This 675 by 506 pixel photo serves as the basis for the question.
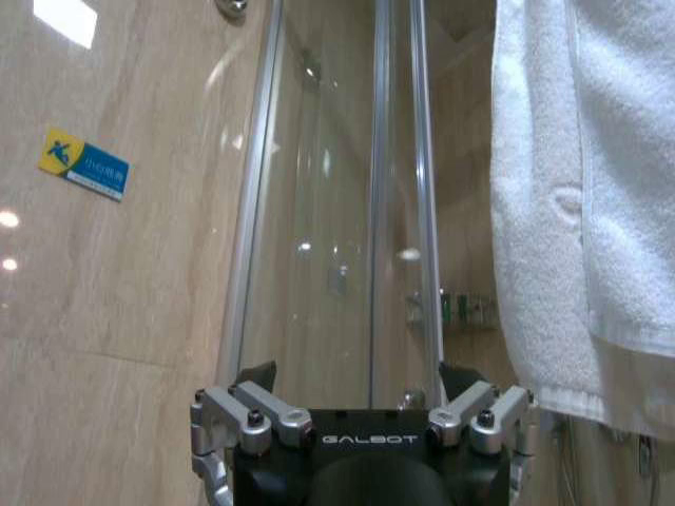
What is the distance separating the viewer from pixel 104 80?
64.5 cm

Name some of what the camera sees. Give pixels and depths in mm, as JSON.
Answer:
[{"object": "white towel", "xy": [576, 191], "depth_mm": 320}]

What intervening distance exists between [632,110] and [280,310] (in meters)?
0.583

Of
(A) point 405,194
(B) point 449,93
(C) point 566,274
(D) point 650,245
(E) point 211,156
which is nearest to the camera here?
(D) point 650,245

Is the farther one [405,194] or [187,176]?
[187,176]

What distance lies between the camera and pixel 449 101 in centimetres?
146.6

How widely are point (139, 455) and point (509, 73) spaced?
0.712m

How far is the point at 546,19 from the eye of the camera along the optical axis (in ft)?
1.311

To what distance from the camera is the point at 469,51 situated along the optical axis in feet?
4.723

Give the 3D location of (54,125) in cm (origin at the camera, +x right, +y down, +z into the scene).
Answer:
(-48.9, -16.8, 58.1)

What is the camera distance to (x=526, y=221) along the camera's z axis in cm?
34.3

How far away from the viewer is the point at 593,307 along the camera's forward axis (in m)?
0.287

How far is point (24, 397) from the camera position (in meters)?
0.496

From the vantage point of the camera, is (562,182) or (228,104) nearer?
(562,182)

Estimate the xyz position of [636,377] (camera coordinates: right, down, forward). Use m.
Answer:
(0.234, 0.072, 0.270)

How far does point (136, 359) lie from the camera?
59.8 cm

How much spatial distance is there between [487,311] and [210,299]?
34.94 inches
